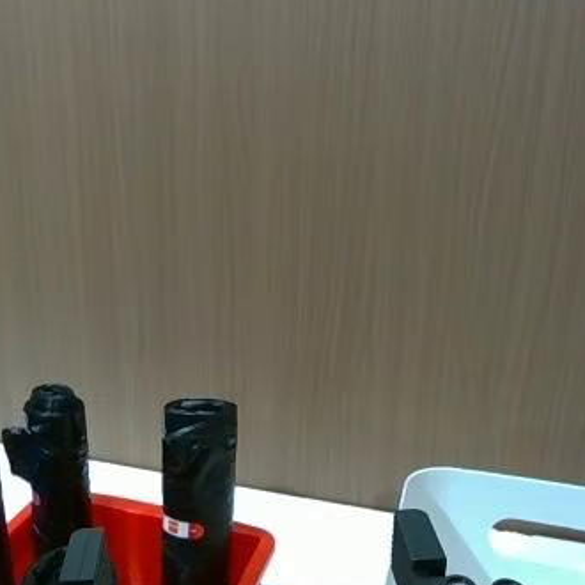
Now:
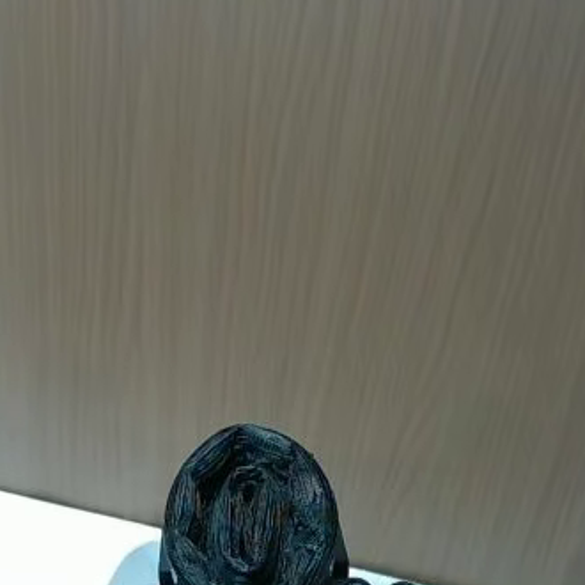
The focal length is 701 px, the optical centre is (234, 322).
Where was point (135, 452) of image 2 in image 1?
[363, 442]
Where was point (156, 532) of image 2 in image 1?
[380, 513]
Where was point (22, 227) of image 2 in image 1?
[279, 262]
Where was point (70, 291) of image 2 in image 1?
[315, 310]
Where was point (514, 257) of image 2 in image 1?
out of view
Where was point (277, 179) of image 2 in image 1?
[483, 208]
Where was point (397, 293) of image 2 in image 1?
[584, 287]
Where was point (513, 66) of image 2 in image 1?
out of view
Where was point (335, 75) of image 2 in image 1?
[527, 127]
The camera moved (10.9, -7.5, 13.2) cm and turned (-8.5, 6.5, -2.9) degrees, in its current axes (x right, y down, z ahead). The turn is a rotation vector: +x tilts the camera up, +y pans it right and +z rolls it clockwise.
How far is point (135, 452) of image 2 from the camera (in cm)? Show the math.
In image 1: (363, 442)
Lens distortion: small
With the camera's turn undone = (363, 442) rotated by (8.5, -6.5, 2.9) degrees = (277, 340)
Parallax in x = 277 - 135 = 142 px
Pixels from centre = 277 - 234 = 43 px
Depth = (focal length * move right - pixels from centre * move ahead) / parallax = (701 * 10.9 - 43 * 13.2) / 142 = (7640.9 - 567.6) / 142 = 7073.3 / 142 = 49.8 cm
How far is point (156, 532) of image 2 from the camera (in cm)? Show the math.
In image 1: (380, 513)
Lens distortion: small
With the camera's turn undone = (380, 513) rotated by (8.5, -6.5, 2.9) degrees = (289, 407)
Parallax in x = 289 - 156 = 133 px
Pixels from centre = 289 - 234 = 55 px
Depth = (focal length * move right - pixels from centre * move ahead) / parallax = (701 * 10.9 - 55 * 13.2) / 133 = (7640.9 - 726) / 133 = 6914.9 / 133 = 52.0 cm
